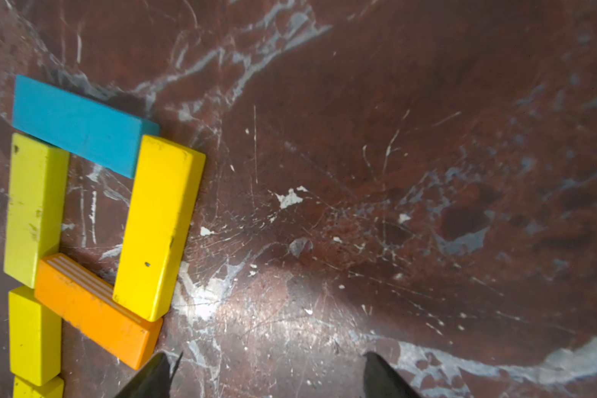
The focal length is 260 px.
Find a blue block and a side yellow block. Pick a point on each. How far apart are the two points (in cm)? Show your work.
Blue block: at (101, 134), depth ~ 13.7 cm
Side yellow block: at (35, 324), depth ~ 17.4 cm
Gap in the image plane ~ 12.9 cm
Depth gap = 17.4 - 13.7 = 3.7 cm
Total distance = sqrt(gap in the image plane**2 + depth gap**2) = sqrt(12.9**2 + 3.7**2) = 13.4 cm
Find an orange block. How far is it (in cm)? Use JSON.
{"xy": [71, 291], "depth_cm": 16.0}
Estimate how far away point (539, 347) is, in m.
0.106
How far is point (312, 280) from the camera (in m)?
0.130
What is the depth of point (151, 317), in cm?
14.3
